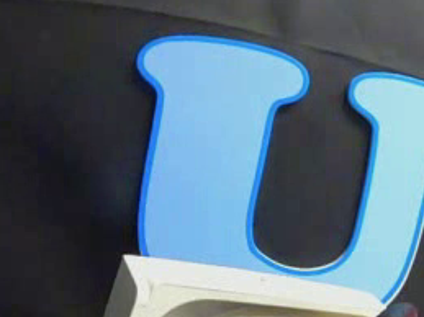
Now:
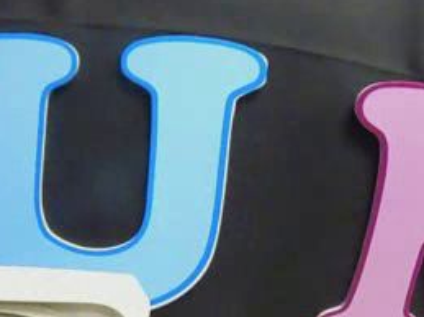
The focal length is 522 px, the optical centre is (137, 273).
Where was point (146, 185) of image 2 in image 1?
[357, 211]
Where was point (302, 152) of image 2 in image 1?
out of view
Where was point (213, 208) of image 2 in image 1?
[412, 238]
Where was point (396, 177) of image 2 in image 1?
out of view
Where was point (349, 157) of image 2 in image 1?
out of view
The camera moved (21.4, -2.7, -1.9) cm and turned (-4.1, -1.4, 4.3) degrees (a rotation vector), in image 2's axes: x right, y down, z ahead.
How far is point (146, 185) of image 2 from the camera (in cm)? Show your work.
Match in image 1: (357, 211)
Lens distortion: too large to triangulate
Depth by eye ≈ 49.2 cm
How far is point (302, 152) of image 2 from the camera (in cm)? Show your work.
Match in image 1: out of view, so can't triangulate
Depth by eye ≈ 45.6 cm
